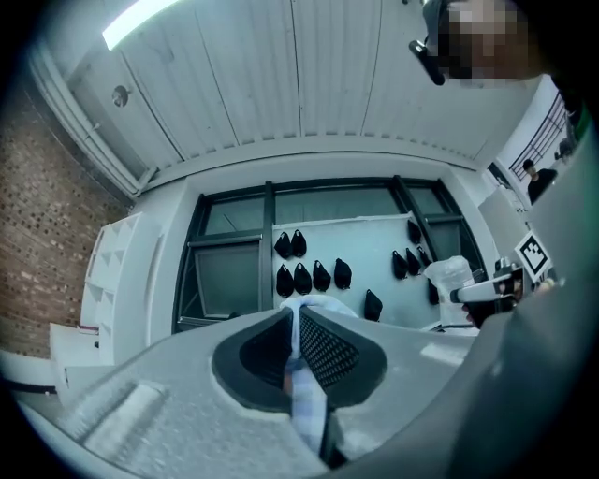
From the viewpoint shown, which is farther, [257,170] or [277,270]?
[257,170]

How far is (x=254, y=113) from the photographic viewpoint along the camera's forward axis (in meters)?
1.160

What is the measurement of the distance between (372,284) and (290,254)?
0.789m

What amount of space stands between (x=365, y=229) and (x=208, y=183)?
75.43 inches

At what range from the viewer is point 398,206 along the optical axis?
160.3 cm

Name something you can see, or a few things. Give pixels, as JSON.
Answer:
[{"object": "cloth", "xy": [308, 412]}]

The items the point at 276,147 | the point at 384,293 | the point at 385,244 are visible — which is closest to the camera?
the point at 384,293

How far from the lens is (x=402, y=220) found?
1.415 metres

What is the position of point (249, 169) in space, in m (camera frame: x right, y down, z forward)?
(-0.535, -0.740, 1.467)

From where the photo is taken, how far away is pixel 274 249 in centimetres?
132.8

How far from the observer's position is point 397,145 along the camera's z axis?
4.705ft

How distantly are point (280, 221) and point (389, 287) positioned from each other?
1319 millimetres

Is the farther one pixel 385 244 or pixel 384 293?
pixel 385 244

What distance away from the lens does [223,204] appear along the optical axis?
1.774 m

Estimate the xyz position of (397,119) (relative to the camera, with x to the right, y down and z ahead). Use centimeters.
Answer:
(120.9, -140.5, 120.2)

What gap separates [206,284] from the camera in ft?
4.406

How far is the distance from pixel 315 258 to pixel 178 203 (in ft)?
5.137

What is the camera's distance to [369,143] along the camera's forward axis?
4.703ft
